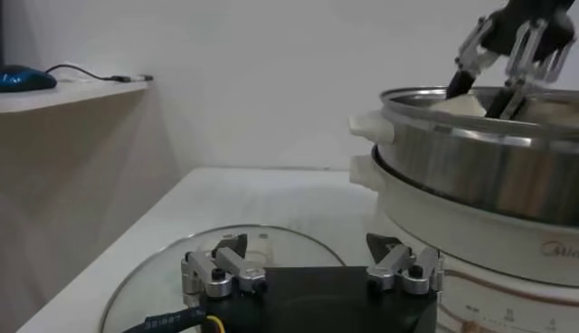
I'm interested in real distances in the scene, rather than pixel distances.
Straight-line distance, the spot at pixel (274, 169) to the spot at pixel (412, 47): 40.4 centimetres.
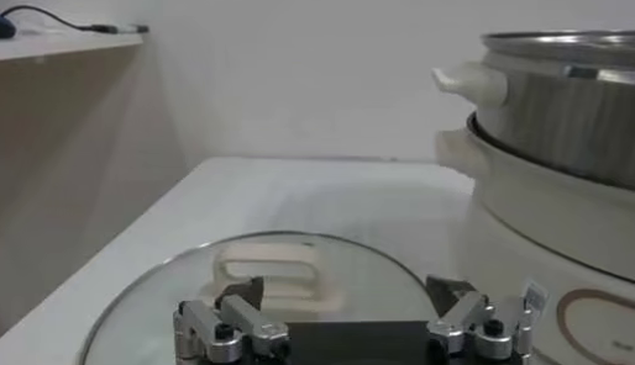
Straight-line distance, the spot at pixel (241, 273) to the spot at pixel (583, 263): 23.8 centimetres.
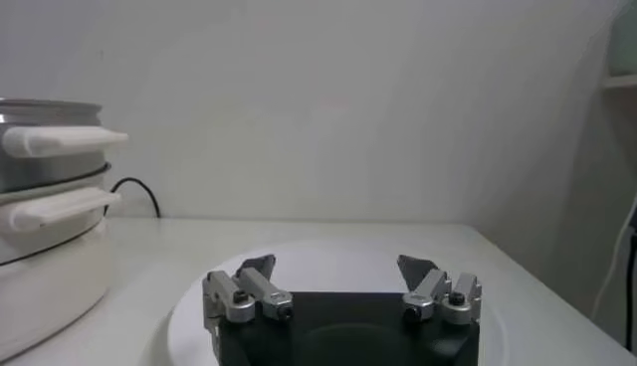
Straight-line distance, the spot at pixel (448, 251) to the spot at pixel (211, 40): 56.0 centimetres.
